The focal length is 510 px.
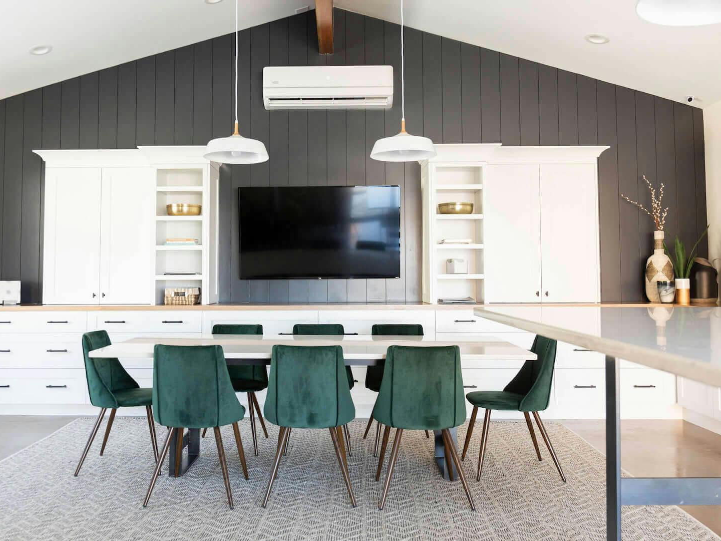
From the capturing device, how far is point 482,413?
425 centimetres

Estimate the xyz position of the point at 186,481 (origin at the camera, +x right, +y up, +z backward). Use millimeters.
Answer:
(-965, -1165, -2760)

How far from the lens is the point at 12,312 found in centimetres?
401

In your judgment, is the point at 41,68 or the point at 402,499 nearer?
the point at 402,499

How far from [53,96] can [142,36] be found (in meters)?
1.12

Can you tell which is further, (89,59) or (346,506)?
(89,59)

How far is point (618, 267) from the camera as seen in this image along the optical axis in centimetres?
472

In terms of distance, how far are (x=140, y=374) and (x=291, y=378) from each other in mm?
2151

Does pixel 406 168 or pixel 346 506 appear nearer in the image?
pixel 346 506

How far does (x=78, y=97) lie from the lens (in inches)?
181

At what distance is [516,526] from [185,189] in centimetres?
347

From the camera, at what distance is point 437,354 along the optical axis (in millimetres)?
2476

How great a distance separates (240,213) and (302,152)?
81cm

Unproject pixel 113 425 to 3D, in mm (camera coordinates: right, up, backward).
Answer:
(-1911, -1193, -3812)

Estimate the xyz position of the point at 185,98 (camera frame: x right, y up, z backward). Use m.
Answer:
(-1.64, 1.61, -4.66)

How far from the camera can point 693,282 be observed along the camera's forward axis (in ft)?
15.0

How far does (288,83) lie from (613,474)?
4049 millimetres

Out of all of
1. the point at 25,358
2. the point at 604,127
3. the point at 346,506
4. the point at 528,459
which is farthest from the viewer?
the point at 604,127

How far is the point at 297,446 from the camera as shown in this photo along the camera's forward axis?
336cm

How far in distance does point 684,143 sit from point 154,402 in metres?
4.86

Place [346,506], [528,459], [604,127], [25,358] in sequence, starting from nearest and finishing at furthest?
[346,506], [528,459], [25,358], [604,127]

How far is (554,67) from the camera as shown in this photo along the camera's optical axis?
4.78 metres

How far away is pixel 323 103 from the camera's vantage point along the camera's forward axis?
4546mm
